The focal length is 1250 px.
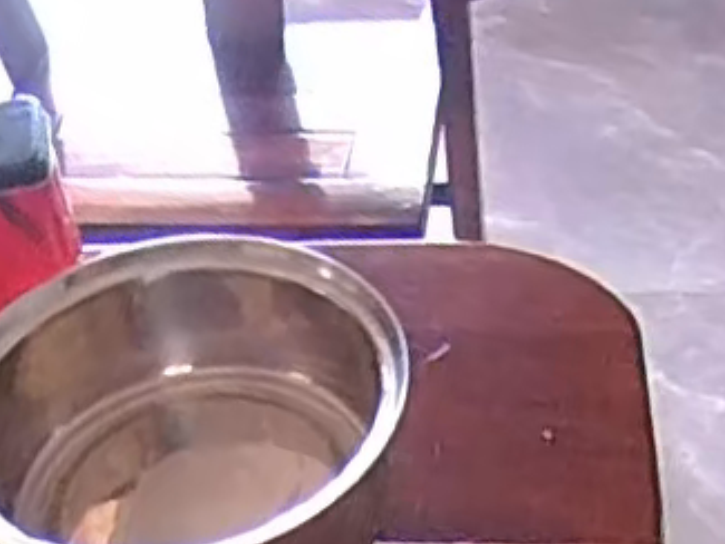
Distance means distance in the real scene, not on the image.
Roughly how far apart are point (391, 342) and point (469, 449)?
9.4cm

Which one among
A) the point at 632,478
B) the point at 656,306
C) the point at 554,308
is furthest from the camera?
the point at 656,306

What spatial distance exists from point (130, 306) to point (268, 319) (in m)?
0.055

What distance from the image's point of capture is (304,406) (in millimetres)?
520

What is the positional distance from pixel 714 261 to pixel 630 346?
48.08 inches

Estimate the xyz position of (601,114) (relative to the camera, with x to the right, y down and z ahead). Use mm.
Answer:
(383, -251, 2020)

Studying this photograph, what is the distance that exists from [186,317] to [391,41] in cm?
106.4

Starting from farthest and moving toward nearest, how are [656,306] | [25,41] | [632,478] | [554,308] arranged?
1. [656,306]
2. [25,41]
3. [554,308]
4. [632,478]

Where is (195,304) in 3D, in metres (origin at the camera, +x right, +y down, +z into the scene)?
(-0.067, 0.013, 0.505)

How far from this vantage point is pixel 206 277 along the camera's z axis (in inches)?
19.73

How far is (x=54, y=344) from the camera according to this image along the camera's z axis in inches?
19.78

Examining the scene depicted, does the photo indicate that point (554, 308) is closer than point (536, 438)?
No

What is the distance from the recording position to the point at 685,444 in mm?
1475

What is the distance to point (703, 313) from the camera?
1.609m

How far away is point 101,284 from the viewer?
49.0 centimetres

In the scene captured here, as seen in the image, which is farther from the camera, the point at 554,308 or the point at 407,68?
the point at 407,68

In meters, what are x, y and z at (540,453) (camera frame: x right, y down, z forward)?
(0.075, 0.076, 0.522)

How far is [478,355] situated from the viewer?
0.563 m

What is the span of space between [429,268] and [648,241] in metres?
1.217

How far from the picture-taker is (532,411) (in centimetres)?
53.9

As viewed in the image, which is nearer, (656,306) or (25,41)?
(25,41)

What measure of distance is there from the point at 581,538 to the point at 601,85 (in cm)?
166.1

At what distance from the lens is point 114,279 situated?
49.4cm
